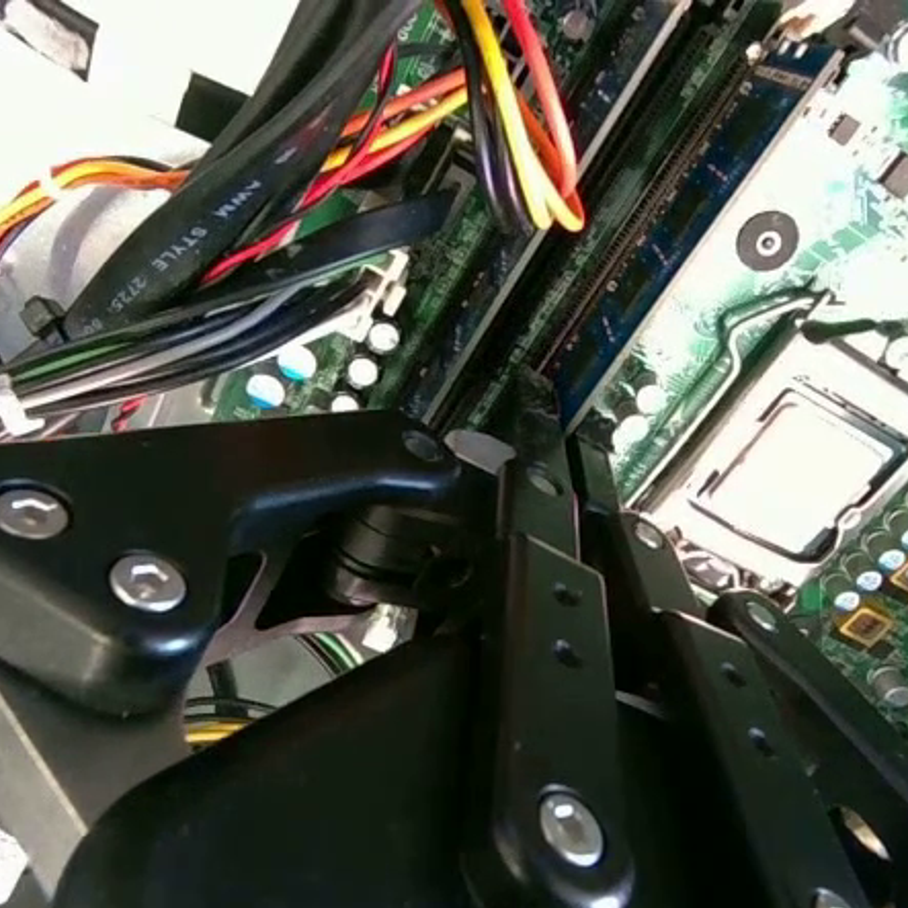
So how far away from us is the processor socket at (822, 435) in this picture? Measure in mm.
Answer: 174 millimetres
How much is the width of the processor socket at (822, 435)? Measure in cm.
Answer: 5.4 centimetres
